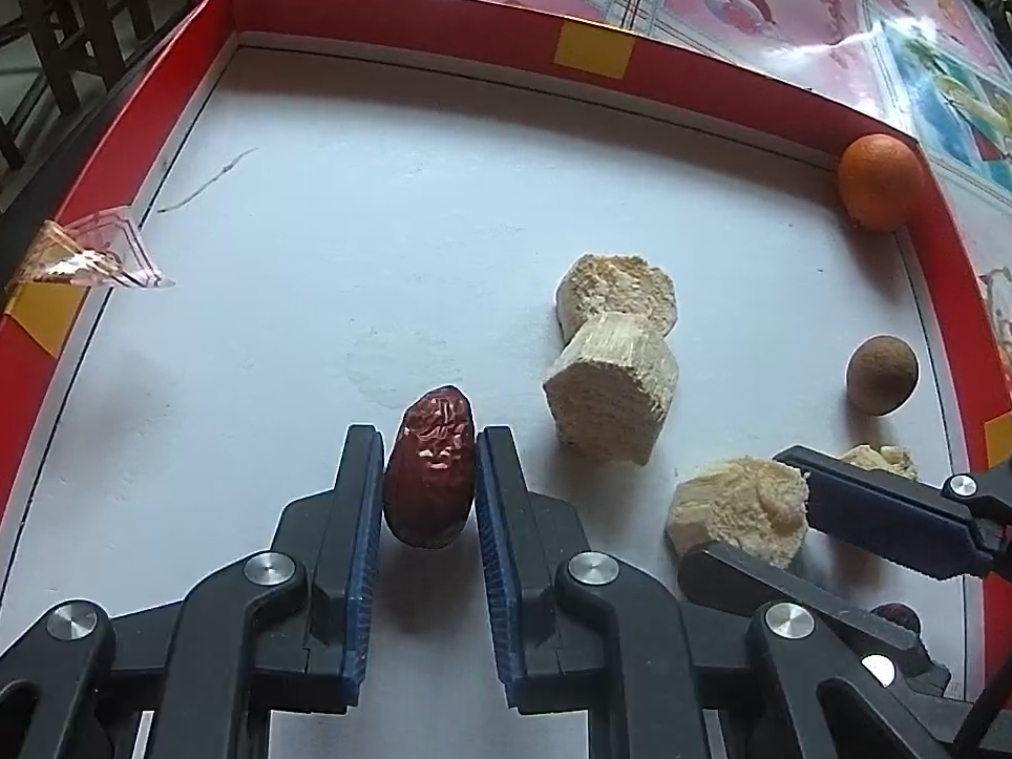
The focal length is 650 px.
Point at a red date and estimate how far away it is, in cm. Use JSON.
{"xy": [430, 478], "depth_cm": 11.2}
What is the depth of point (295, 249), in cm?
16.5
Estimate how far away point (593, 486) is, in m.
0.137
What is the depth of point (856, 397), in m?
0.149
